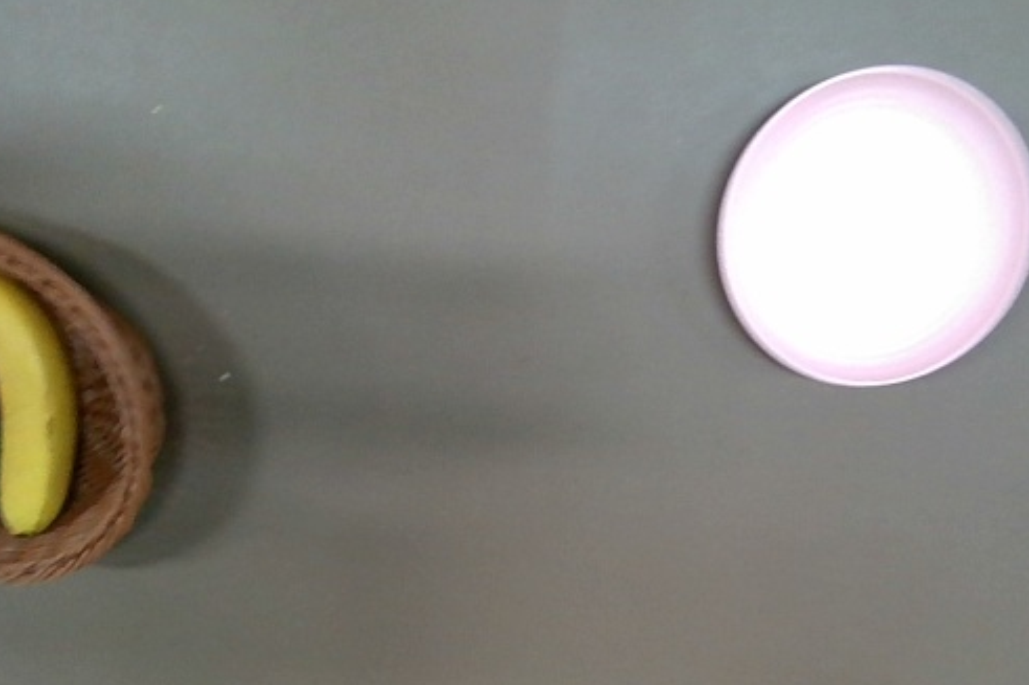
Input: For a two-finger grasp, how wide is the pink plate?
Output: 8.0 in.
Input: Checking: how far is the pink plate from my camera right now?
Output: 20.6 in.
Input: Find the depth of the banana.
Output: 20.8 in.
